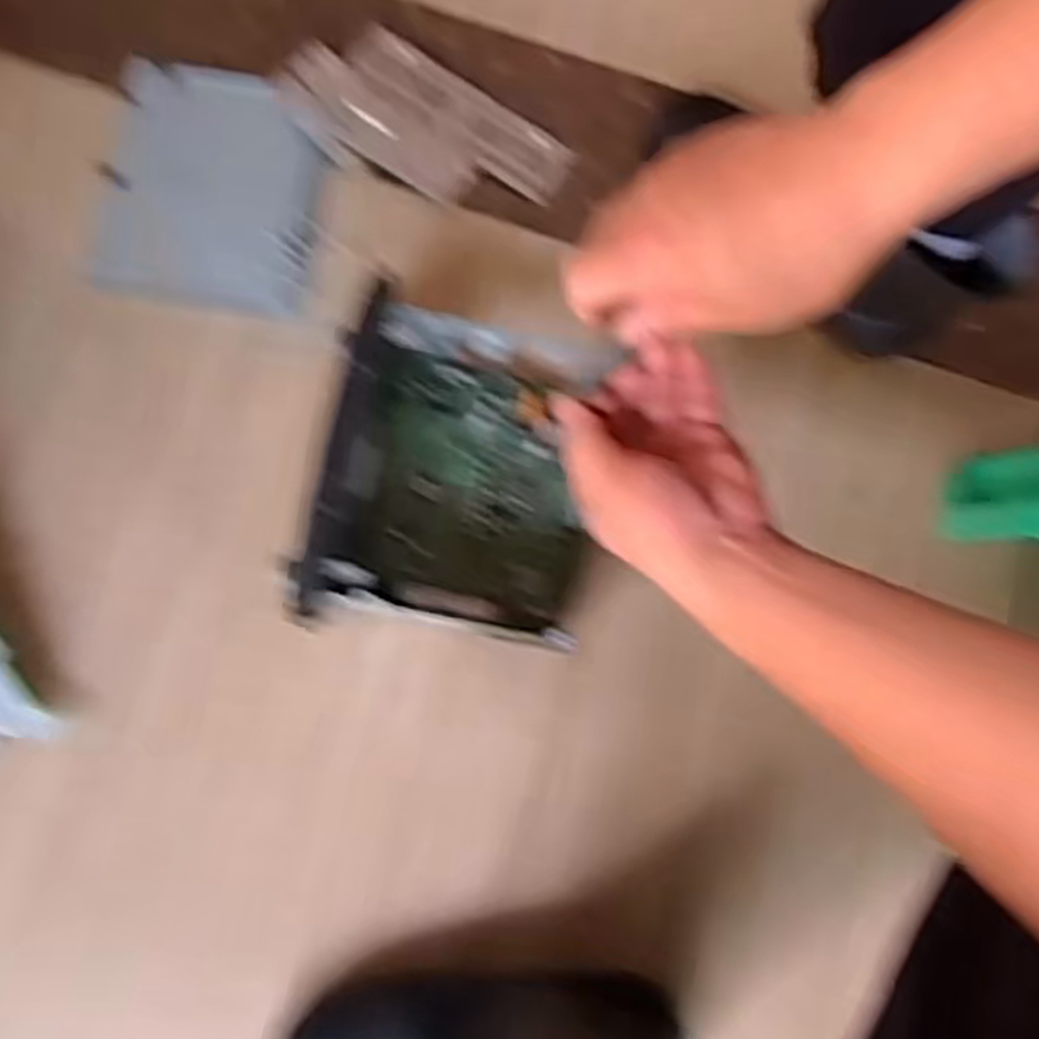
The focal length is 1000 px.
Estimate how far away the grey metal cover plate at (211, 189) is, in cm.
73.0
